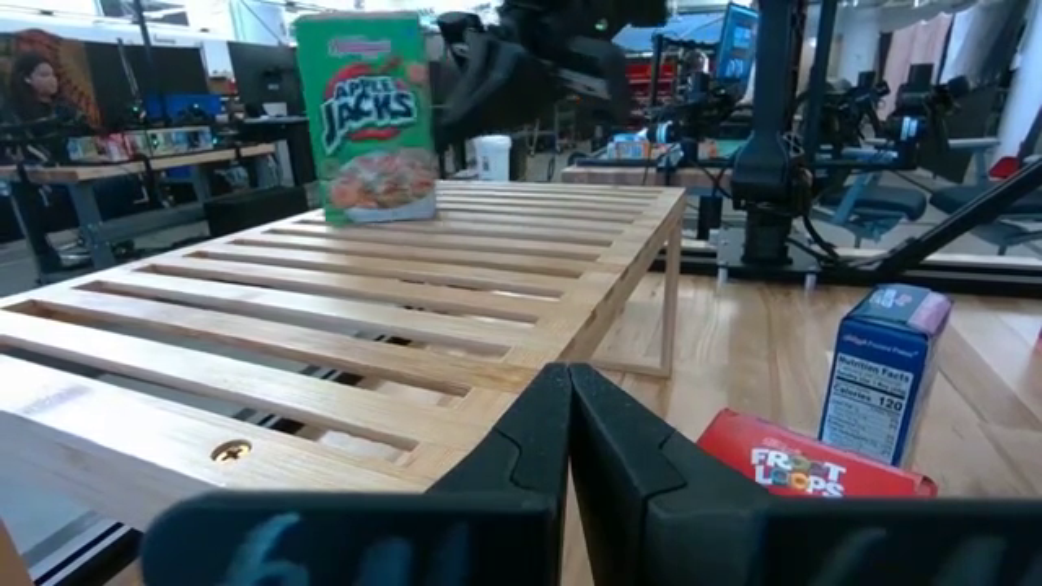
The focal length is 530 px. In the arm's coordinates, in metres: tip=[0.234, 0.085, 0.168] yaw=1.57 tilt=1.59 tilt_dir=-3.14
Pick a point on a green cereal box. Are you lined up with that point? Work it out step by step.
Green cereal box: pixel (360, 48)
Where the gripper would land if it went straight down: (575, 453)
Error right in the image ≈ -0.103 m
Error up in the image ≈ 0.241 m
Image right, in the arm's axes = (cos(yaw), sin(yaw)) = (cos(1.57), sin(1.57)) = (0.001, 1.000)
Image up, in the arm's axes = (-sin(yaw), cos(yaw)) = (-1.000, 0.001)
Move = error right × image right + error up × image up = -0.103 × (0.001, 1.000) + 0.241 × (-1.000, 0.001) = (-0.241, -0.103) m
Goal = tip + move = (0.234, 0.085) + (-0.241, -0.103) = (-0.007, -0.018) m
Distance to move = √((-0.241)² + (-0.103)²) = 0.262 m
Lined up (within 0.02 m)? 0.262 ≥ 0.02, so no
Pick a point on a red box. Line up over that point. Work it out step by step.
Red box: pixel (787, 461)
Where the gripper would land if it went straight down: (575, 453)
Error right in the image ≈ 0.076 m
Error up in the image ≈ 0.055 m
Image right, in the arm's axes = (cos(yaw), sin(yaw)) = (cos(1.57), sin(1.57)) = (0.001, 1.000)
Image up, in the arm's axes = (-sin(yaw), cos(yaw)) = (-1.000, 0.001)
Move = error right × image right + error up × image up = 0.076 × (0.001, 1.000) + 0.055 × (-1.000, 0.001) = (-0.055, 0.076) m
Goal = tip + move = (0.234, 0.085) + (-0.055, 0.076) = (0.179, 0.161) m
Distance to move = √((-0.055)² + 0.076²) = 0.094 m
Lined up before moving (within 0.02 m)? 0.094 ≥ 0.02, so no
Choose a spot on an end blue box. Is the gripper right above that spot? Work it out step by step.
End blue box: pixel (891, 327)
Where the gripper would land if it went straight down: (575, 453)
Error right in the image ≈ 0.182 m
Error up in the image ≈ 0.163 m
Image right, in the arm's axes = (cos(yaw), sin(yaw)) = (cos(1.57), sin(1.57)) = (0.001, 1.000)
Image up, in the arm's axes = (-sin(yaw), cos(yaw)) = (-1.000, 0.001)
Move = error right × image right + error up × image up = 0.182 × (0.001, 1.000) + 0.163 × (-1.000, 0.001) = (-0.163, 0.182) m
Goal = tip + move = (0.234, 0.085) + (-0.163, 0.182) = (0.071, 0.267) m
Distance to move = √((-0.163)² + 0.182²) = 0.244 m
Lined up (within 0.02 m)? 0.244 ≥ 0.02, so no
